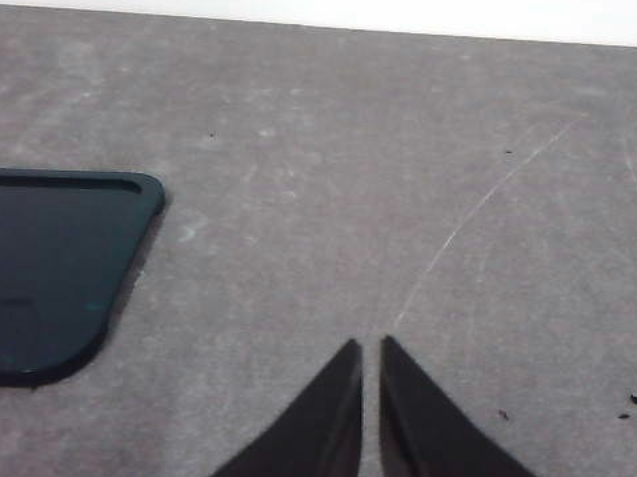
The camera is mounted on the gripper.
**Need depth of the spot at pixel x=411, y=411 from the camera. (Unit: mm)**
91 millimetres

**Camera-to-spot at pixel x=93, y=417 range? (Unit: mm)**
250 millimetres

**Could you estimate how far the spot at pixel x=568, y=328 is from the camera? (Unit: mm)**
297 millimetres

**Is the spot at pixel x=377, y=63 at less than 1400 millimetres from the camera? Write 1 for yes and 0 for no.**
1

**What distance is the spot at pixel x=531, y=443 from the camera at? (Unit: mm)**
243 millimetres

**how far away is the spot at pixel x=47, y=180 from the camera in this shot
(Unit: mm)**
383 millimetres

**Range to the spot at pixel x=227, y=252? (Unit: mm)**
340 millimetres

